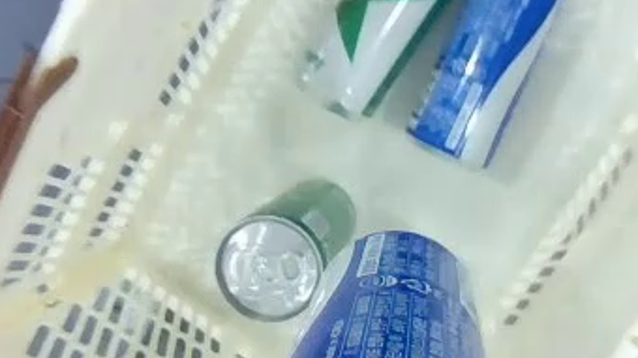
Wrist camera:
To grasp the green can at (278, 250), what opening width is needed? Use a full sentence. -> To fit around the green can at (278, 250), the fingers should spread 4.3 cm.
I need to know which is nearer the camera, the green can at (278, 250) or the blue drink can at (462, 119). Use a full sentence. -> Between the green can at (278, 250) and the blue drink can at (462, 119), the one closer to the camera is the green can.
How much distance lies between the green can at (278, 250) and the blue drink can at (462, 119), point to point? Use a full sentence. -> The distance separating the green can at (278, 250) and the blue drink can at (462, 119) is roughly 12.7 cm.
